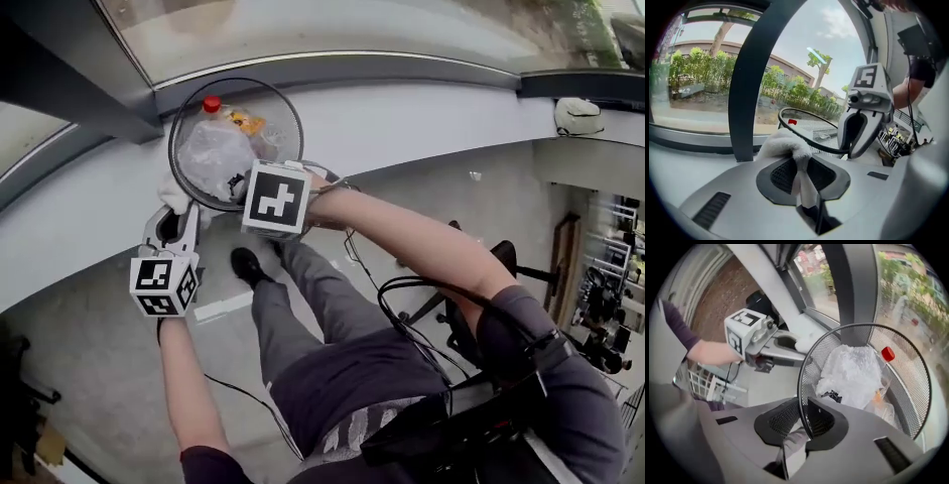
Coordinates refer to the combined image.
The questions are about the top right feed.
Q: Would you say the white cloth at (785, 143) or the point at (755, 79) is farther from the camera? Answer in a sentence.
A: Out of the white cloth at (785, 143) and the point at (755, 79), the one further from the camera is the point at (755, 79).
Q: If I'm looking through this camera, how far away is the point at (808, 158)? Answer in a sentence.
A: The z-distance from the camera to the point at (808, 158) is 8.5 cm.
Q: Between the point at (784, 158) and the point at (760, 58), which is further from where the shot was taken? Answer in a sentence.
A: Comparing how far the point at (760, 58) and the point at (784, 158) are from the camera, the farther is the point at (760, 58).
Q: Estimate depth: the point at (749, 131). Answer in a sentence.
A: The distance from the camera to the point at (749, 131) is 20.0 cm.
